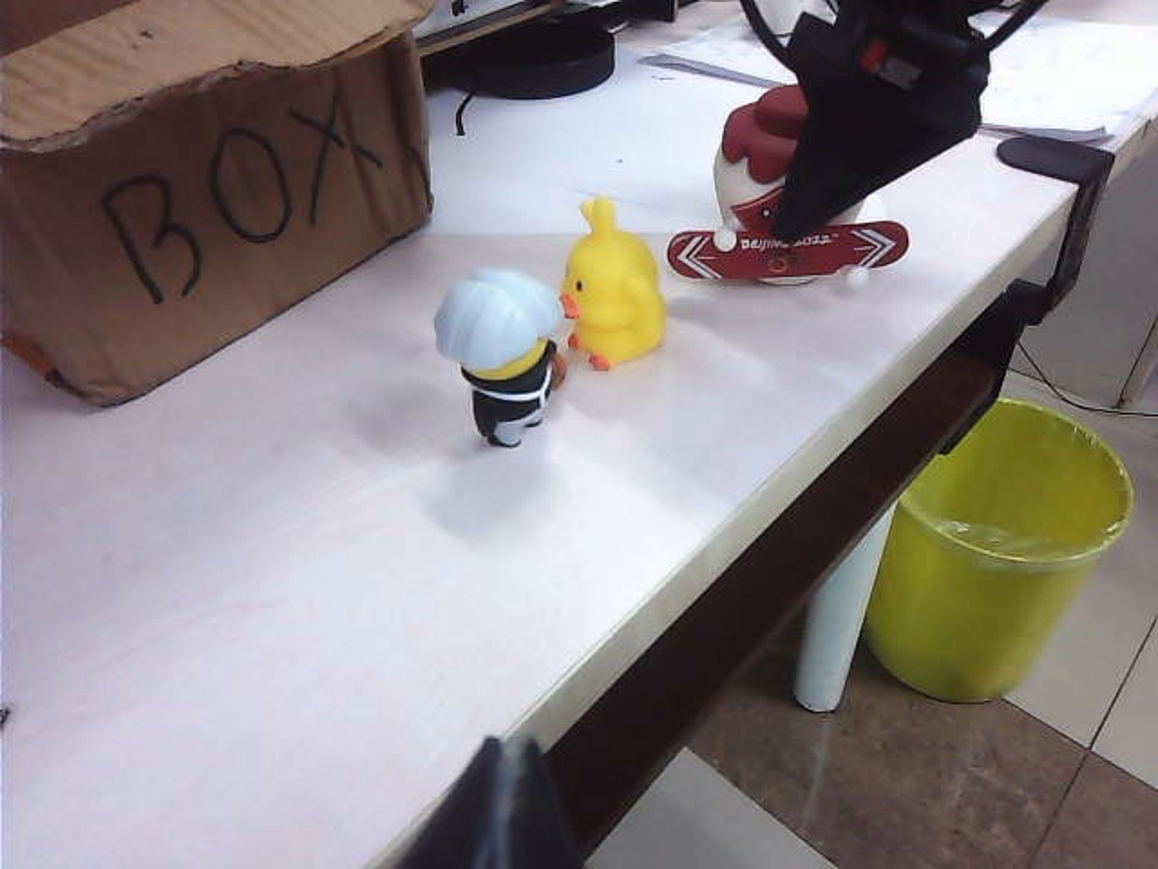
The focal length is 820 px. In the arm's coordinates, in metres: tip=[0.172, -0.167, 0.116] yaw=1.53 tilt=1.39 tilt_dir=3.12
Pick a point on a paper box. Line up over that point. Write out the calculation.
Paper box: pixel (207, 154)
Where the gripper would land: below the picture
Gap right in the picture ≈ -0.137 m
Gap up in the picture ≈ 0.248 m
Picture right, in the arm's axes = (cos(yaw), sin(yaw)) = (cos(1.53), sin(1.53)) = (0.041, 0.999)
Picture up, in the arm's axes = (-sin(yaw), cos(yaw)) = (-0.999, 0.041)
Move = gap right × picture right + gap up × picture up = -0.137 × (0.041, 0.999) + 0.248 × (-0.999, 0.041) = (-0.253, -0.127) m
New position = tip + move = (0.172, -0.167) + (-0.253, -0.127) = (-0.081, -0.294) m
Distance to move = √((-0.253)² + (-0.127)²) = 0.283 m
Lined up before moving (within 0.02 m)? 0.283 ≥ 0.02, so no
